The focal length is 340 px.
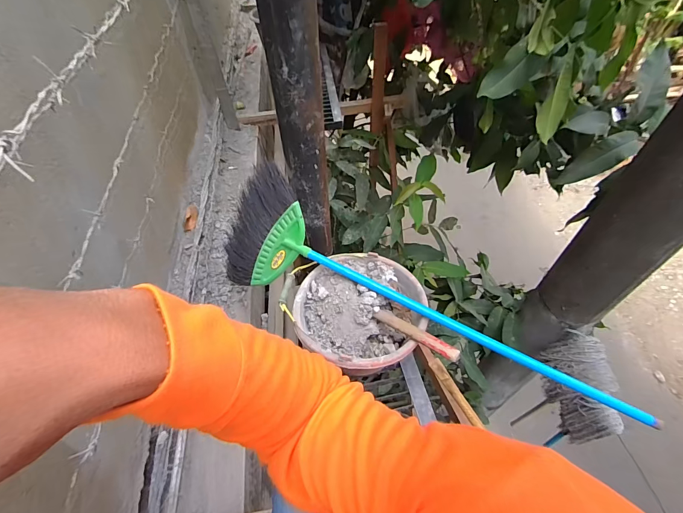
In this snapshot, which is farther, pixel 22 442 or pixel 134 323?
pixel 134 323

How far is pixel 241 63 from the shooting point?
6.573ft

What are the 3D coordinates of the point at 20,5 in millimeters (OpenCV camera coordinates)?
(-502, -393, 566)

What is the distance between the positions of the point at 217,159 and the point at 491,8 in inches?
42.95

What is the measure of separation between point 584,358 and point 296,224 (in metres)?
1.15

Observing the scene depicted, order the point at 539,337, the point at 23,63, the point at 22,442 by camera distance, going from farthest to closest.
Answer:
1. the point at 539,337
2. the point at 23,63
3. the point at 22,442

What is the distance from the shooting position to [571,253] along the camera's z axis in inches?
44.62

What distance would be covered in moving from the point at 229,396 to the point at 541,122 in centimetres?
89.4

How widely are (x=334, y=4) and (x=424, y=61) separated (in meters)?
0.78

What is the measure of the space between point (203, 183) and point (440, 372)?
1.04m

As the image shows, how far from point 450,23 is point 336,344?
4.997 ft

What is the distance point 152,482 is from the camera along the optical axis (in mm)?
706

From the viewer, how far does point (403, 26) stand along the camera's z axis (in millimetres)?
1625

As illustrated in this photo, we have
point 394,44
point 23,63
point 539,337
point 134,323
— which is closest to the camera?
point 134,323

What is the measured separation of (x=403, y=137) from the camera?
6.880 ft

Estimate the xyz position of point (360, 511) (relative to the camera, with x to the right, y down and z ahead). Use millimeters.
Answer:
(14, 178, 233)

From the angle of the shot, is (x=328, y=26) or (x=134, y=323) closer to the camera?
(x=134, y=323)

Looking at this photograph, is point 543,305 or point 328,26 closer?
point 543,305

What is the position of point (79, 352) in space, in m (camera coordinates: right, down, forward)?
(-0.106, 0.039, 0.141)

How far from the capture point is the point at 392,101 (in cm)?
164.4

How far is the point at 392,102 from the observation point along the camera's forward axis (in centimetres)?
165.7

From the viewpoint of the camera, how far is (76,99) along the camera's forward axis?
67.4 cm

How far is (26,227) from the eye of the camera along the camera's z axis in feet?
1.65
